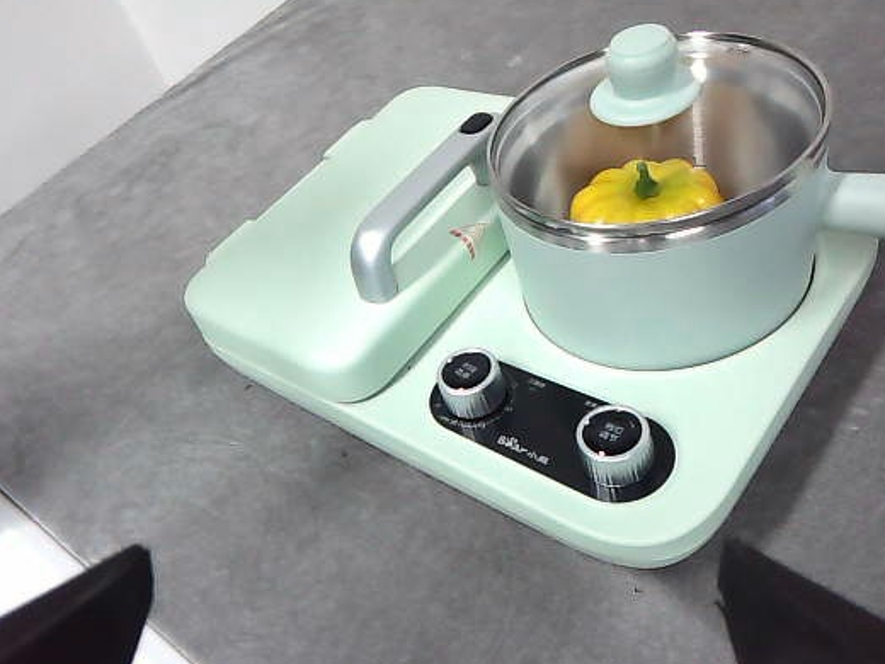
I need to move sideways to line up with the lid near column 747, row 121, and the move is 15.5cm right.
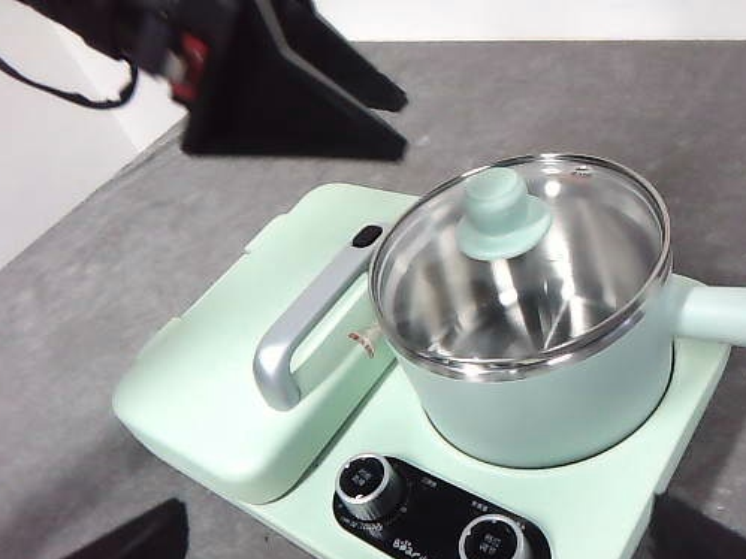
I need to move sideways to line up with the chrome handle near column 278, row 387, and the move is 8.3cm left.
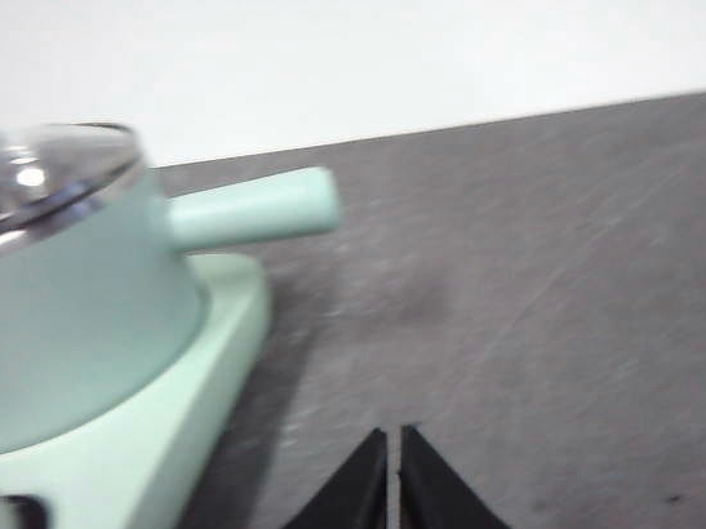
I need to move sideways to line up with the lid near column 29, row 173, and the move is 16.5cm left.
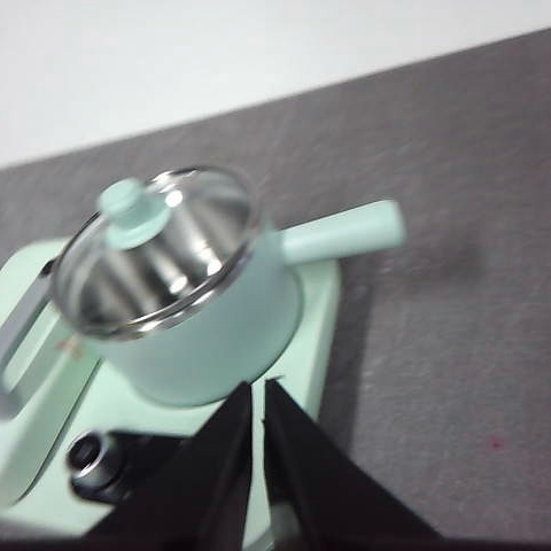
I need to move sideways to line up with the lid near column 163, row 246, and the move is 6.3cm left.
